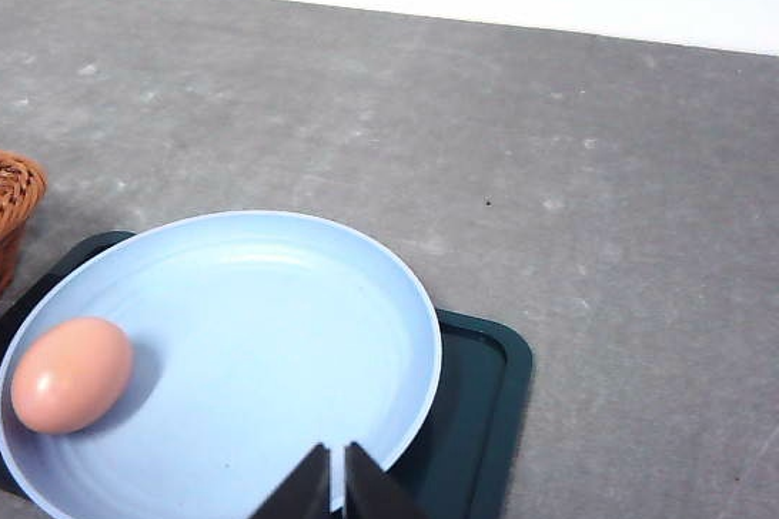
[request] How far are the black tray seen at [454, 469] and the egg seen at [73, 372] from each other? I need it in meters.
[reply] 0.166m
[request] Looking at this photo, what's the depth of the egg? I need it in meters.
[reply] 0.270m
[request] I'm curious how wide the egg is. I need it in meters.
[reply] 0.055m
